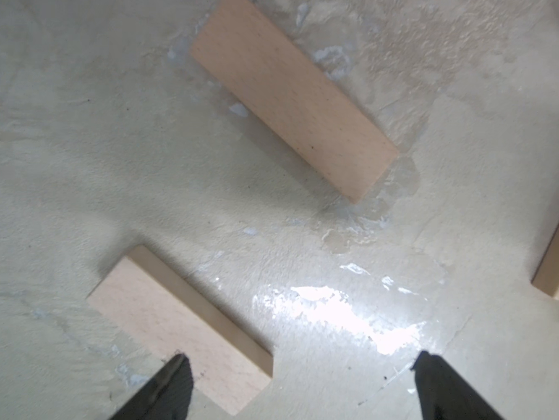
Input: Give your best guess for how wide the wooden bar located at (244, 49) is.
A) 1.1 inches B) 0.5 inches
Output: A
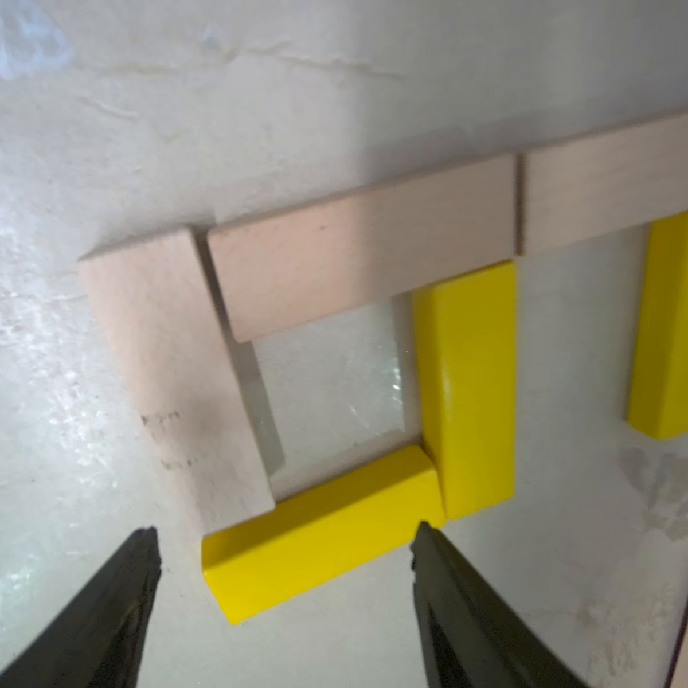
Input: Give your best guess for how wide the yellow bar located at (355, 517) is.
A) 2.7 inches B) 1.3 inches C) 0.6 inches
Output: B
